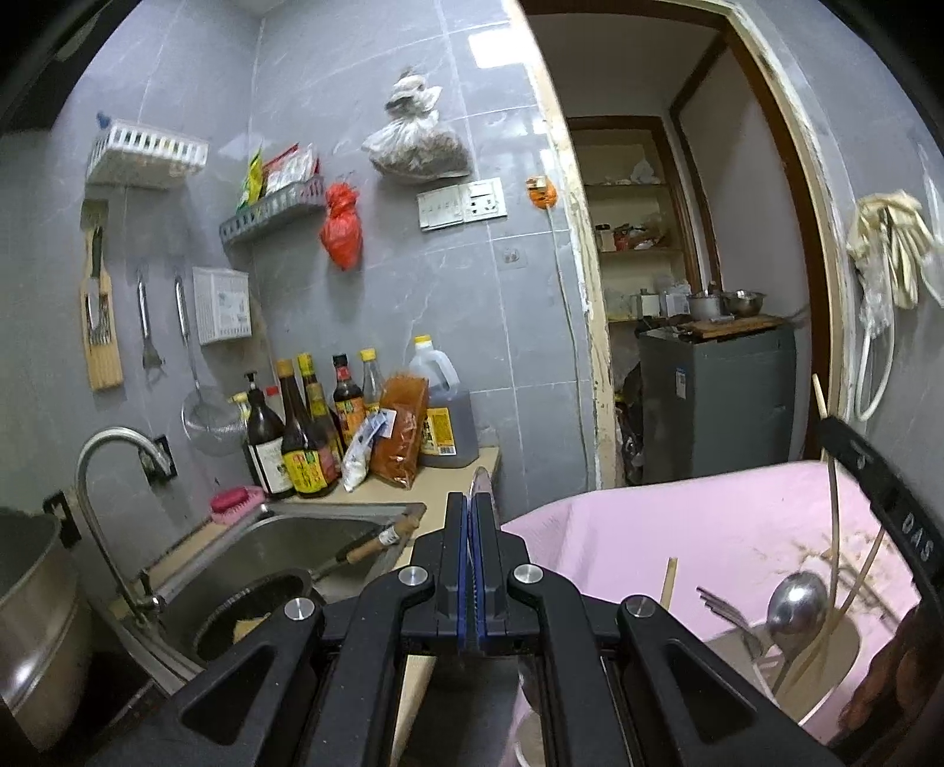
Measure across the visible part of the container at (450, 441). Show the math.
Real size ≈ 22.2 cm
Edge pixels: (437, 350), (450, 467)
Size in the image = √((450 − 437)² + (467 − 350)²) = 118 px
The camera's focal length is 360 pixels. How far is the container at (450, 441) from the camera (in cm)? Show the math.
Distance from the camera = focal length × real size ÷ size in the image = 360 × 22.2 ÷ 118 = 67.7 cm
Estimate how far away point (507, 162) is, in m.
0.598
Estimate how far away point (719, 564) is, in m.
0.303
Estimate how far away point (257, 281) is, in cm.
76.8
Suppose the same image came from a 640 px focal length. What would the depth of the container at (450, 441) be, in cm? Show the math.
Distance from the camera = focal length × real size ÷ size in the image = 640 × 22.2 ÷ 118 = 120.4 cm
